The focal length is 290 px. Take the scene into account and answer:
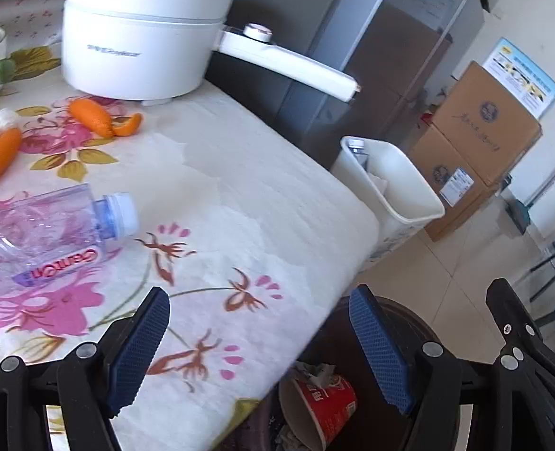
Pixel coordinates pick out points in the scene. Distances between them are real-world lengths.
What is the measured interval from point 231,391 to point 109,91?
13.28 inches

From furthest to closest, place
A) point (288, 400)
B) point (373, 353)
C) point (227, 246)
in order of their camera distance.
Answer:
1. point (288, 400)
2. point (227, 246)
3. point (373, 353)

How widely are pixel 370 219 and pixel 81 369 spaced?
344 millimetres

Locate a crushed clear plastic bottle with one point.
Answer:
(24, 243)

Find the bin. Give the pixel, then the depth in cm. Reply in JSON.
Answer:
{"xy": [392, 353], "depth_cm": 7.6}

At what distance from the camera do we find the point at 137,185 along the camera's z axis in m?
0.245

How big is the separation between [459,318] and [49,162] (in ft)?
3.596

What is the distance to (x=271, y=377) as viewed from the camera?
19.0 centimetres

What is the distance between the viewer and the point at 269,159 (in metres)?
0.347

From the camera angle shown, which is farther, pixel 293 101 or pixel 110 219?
pixel 293 101

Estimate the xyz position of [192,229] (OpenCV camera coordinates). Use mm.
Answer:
(-72, 3, 242)

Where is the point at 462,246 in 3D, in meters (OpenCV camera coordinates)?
(0.825, 0.100, 1.108)

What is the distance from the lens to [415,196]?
2.136ft

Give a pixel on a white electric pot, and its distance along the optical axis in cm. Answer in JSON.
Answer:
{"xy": [145, 31], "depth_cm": 23.5}

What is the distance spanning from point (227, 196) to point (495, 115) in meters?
0.964

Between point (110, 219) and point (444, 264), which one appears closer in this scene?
point (110, 219)

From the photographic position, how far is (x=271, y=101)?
1.734 ft

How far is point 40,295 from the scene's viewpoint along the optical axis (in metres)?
0.150

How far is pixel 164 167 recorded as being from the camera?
0.894 ft

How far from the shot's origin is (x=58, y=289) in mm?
159
